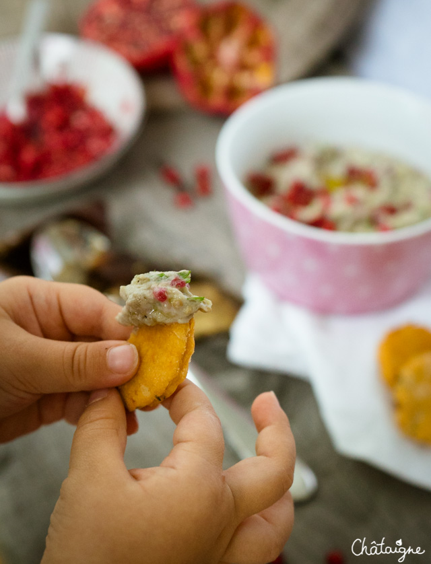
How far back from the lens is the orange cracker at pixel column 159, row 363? approximately 262 mm
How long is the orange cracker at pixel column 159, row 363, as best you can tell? approximately 40 mm
